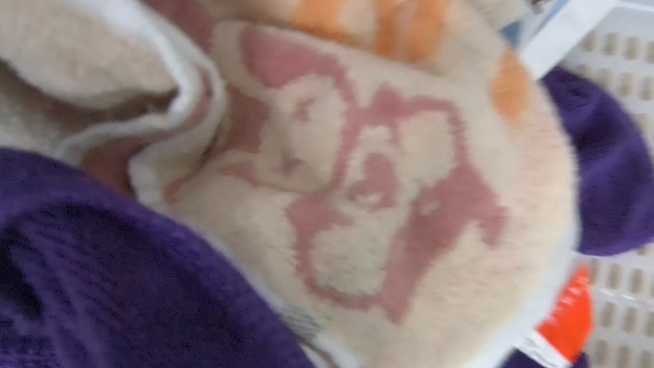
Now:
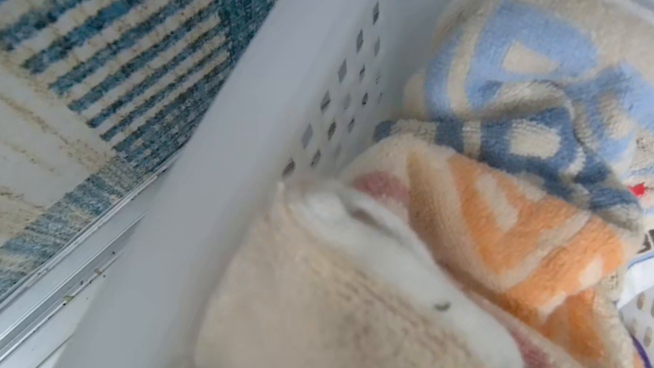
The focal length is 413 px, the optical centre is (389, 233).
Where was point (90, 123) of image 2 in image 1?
out of view
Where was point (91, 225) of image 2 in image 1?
hidden
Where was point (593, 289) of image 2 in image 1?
out of view
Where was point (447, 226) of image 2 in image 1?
out of view
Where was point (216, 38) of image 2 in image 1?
out of view
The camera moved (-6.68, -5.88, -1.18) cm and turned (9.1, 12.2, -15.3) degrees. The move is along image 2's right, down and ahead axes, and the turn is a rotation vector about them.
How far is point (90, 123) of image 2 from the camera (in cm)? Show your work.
Match in image 1: out of view, so can't triangulate
Depth by eye ≈ 16.3 cm
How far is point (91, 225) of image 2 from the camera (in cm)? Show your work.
Match in image 1: hidden, so can't triangulate
Depth by eye ≈ 21.9 cm
